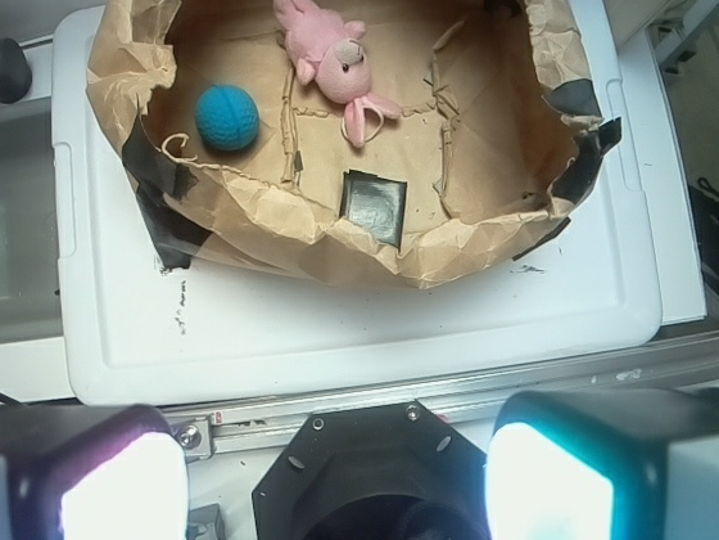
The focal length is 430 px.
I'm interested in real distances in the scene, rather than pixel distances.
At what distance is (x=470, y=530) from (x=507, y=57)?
29.0 centimetres

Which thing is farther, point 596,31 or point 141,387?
point 596,31

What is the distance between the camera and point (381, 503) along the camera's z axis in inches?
7.55

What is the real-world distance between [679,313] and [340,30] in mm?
303

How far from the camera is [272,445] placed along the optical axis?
0.887 feet

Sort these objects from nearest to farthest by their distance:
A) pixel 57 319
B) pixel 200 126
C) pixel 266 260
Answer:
pixel 266 260, pixel 200 126, pixel 57 319

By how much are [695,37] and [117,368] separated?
0.488m

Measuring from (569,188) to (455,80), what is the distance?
15.7 cm

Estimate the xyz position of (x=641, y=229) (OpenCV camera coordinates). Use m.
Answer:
(0.195, -0.028, 0.298)

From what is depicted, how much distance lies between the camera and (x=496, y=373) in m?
0.284

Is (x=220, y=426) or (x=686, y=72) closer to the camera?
(x=220, y=426)

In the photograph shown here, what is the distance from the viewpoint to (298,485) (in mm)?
253

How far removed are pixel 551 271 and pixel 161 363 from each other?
0.269 m

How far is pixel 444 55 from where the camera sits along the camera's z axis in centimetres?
30.0

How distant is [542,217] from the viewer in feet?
0.590

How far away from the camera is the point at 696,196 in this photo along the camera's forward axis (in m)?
0.309

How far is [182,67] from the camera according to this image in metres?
0.289

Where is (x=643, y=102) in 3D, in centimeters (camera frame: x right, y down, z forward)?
(20.9, -12.3, 31.1)

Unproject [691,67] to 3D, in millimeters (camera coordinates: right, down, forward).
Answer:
(257, -156, 317)

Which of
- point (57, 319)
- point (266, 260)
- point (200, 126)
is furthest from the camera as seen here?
point (57, 319)

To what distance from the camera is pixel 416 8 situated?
0.981 feet

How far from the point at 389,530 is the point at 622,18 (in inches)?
14.31
